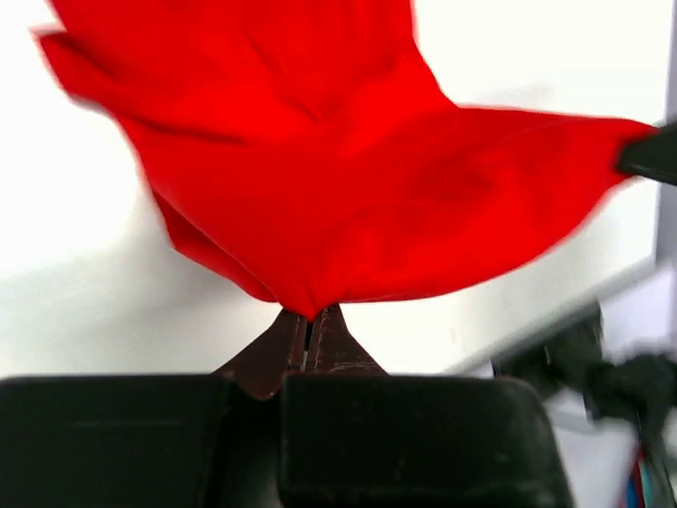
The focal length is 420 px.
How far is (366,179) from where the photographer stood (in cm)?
26.7

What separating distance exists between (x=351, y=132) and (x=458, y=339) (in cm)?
25.9

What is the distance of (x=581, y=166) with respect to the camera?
0.717 feet

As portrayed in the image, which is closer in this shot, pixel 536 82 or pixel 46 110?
pixel 46 110

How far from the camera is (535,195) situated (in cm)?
21.9

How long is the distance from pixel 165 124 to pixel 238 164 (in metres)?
0.05

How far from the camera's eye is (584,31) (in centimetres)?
43.5

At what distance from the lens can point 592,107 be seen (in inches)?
18.41

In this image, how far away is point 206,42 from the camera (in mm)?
247

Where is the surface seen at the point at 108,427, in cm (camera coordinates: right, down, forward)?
(-1.7, 1.3, 3.2)

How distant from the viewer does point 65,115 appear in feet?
0.80

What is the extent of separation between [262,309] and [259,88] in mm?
163

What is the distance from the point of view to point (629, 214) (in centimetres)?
55.0

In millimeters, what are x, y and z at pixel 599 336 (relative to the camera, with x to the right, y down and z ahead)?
(363, 105, 555)

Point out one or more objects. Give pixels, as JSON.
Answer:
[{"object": "cloth", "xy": [349, 180]}]

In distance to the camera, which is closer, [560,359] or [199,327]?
[199,327]

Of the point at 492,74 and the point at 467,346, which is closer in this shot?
the point at 492,74

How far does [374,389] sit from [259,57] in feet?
0.91
